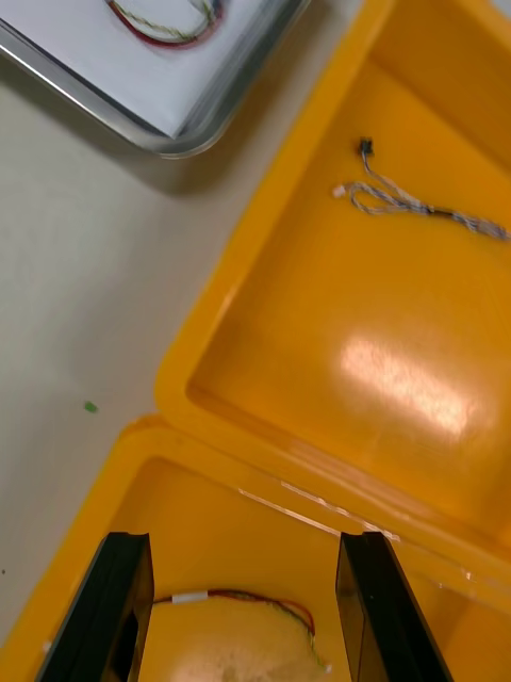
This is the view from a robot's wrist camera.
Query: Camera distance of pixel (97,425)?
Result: 26.3 cm
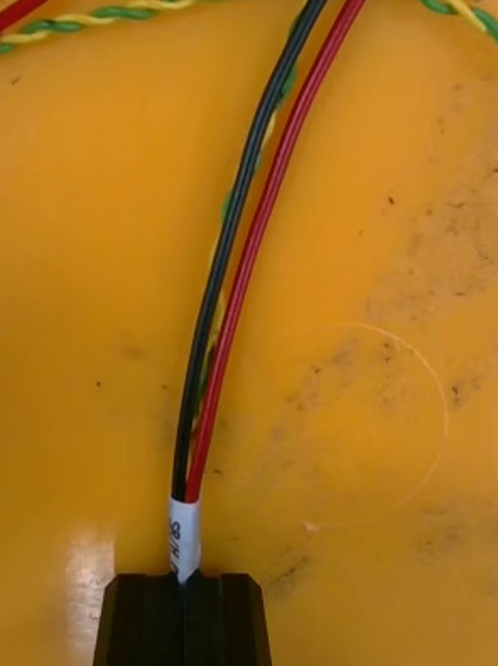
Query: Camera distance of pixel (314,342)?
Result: 9.2 cm
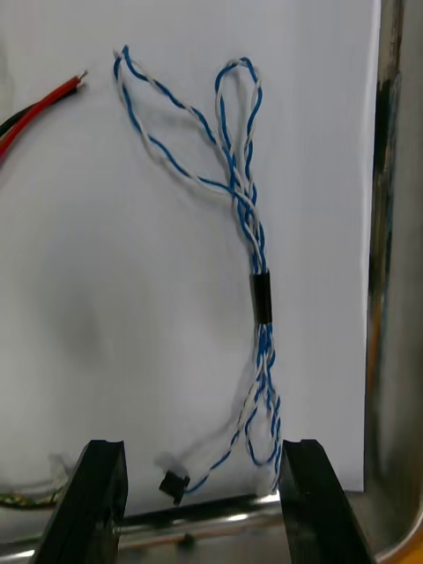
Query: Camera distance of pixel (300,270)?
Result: 12.5 cm
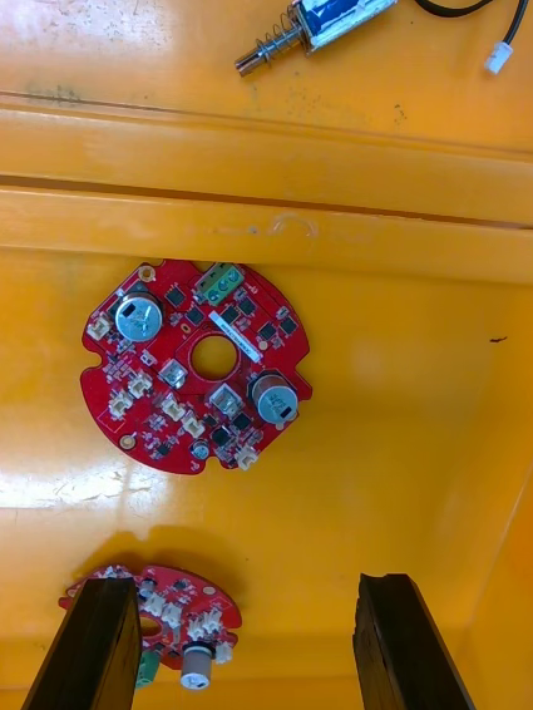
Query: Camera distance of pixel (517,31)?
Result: 17.2 cm
